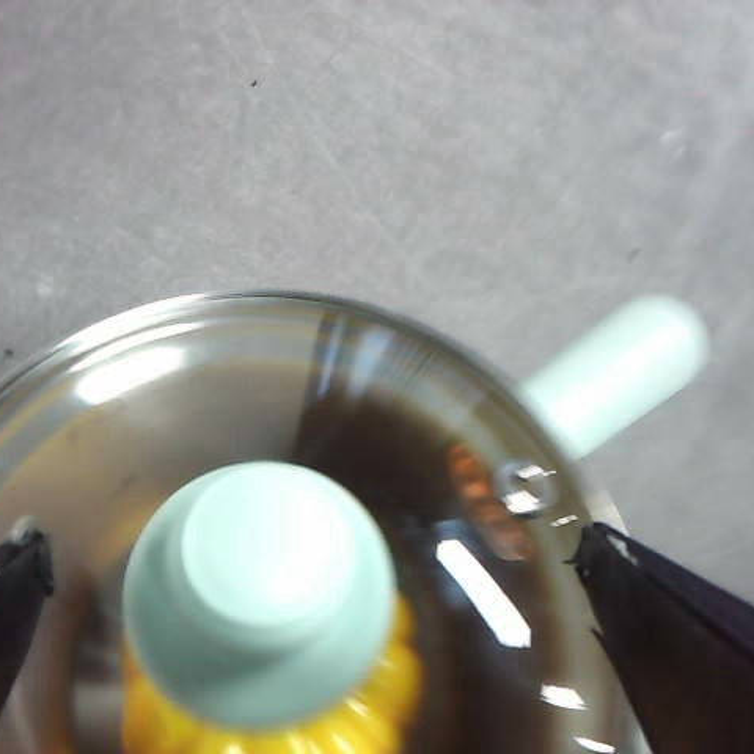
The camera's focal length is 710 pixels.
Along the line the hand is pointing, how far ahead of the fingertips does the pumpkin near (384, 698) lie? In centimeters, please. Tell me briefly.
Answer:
About 0.8 cm along the axis.
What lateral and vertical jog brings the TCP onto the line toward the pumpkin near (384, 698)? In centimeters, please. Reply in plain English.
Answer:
1.3 cm right and 4.1 cm down to line up with the pumpkin near (384, 698).
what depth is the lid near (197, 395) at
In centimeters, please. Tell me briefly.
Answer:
Looks like 17.6 cm.
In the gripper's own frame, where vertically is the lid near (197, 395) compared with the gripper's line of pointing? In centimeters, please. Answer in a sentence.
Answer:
Go 0.5 cm up.
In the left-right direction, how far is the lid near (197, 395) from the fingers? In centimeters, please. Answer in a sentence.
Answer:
It's 3.1 cm left.
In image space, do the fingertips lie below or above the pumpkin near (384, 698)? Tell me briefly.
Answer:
In the image, the fingertips are above the pumpkin near (384, 698).
